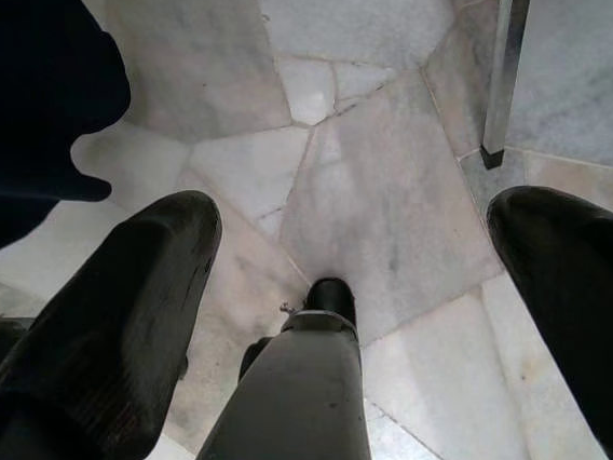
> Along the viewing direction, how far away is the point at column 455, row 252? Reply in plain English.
24.0 in, roughly.
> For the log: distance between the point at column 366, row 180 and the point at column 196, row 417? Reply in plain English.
About 17.1 in, straight-line.
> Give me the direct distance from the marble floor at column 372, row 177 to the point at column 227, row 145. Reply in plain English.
Around 8.7 in, point to point.
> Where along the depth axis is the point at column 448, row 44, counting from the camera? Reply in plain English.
Its depth is about 23.9 in.
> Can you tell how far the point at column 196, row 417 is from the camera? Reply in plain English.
25.9 in or so.
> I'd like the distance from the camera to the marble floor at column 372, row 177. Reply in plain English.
Around 24.4 in.
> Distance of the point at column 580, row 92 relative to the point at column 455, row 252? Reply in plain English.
That's roughly 11.1 in.
